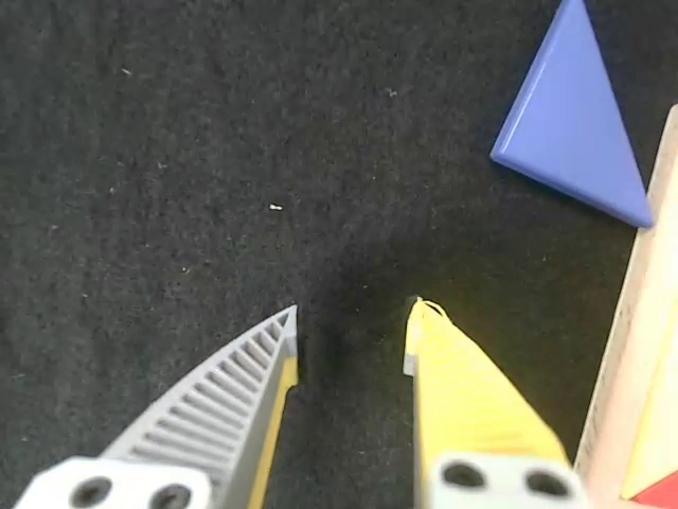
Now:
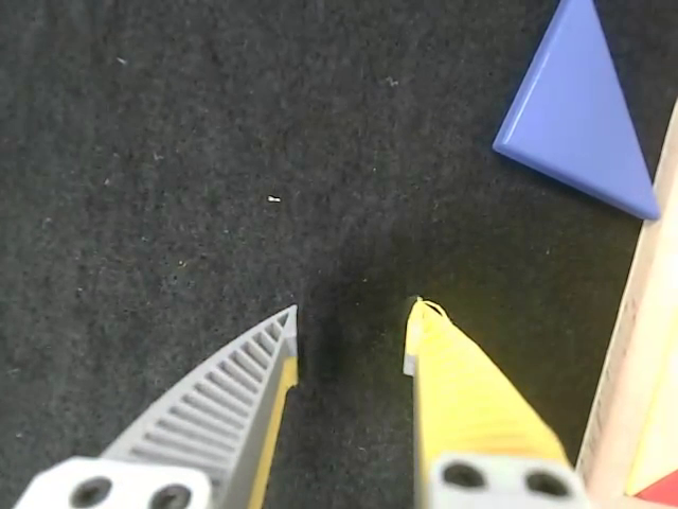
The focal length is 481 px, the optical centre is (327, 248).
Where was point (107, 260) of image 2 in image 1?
[111, 267]
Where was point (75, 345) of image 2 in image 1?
[80, 350]
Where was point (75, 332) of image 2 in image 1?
[80, 338]
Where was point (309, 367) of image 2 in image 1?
[310, 370]
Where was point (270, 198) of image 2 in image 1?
[272, 206]
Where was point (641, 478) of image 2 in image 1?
[636, 483]
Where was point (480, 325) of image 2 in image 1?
[478, 330]
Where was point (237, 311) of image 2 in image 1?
[239, 317]
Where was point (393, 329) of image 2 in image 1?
[392, 334]
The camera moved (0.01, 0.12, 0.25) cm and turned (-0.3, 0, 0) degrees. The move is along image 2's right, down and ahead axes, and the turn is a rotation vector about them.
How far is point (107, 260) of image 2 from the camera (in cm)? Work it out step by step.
Match in image 1: (111, 267)
Lens distortion: small
Corrected for the turn = (111, 267) rotated by (0.3, 0, 0) degrees = (111, 264)
Shift in x = 111 - 107 = 4 px, too small to triangulate
Estimated depth ≈ 13.5 cm
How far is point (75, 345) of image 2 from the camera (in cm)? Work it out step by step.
Match in image 1: (80, 350)
Lens distortion: small
Corrected for the turn = (80, 350) rotated by (0.3, 0, 0) degrees = (80, 347)
Shift in x = 80 - 75 = 5 px, too small to triangulate
Estimated depth ≈ 13.7 cm
